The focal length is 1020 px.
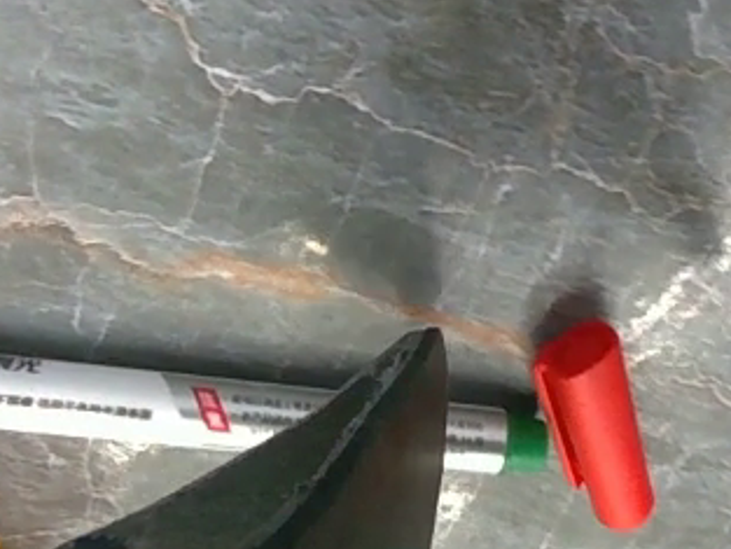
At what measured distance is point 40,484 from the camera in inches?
7.02

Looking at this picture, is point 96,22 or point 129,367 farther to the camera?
point 129,367

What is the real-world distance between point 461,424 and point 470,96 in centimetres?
5.5

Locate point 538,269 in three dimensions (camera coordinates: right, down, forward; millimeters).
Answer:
(26, -1, 151)

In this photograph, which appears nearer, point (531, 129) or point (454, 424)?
point (531, 129)

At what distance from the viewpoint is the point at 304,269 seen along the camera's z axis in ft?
0.497

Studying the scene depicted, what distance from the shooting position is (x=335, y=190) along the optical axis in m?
0.143

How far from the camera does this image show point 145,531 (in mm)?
86

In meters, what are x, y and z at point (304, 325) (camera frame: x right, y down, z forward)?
(-0.008, 0.008, 0.158)

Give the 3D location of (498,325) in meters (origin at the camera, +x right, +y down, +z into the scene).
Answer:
(0.021, 0.008, 0.157)

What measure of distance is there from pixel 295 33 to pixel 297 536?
68 mm

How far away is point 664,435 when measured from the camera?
17.2 cm

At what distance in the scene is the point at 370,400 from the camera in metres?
0.117

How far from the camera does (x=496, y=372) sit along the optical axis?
0.163 meters

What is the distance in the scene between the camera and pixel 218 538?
8.1 centimetres

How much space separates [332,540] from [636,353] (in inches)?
3.28

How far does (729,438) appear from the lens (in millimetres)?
172

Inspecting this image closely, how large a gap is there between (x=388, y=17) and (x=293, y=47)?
13 mm

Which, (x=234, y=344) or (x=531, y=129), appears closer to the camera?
(x=531, y=129)
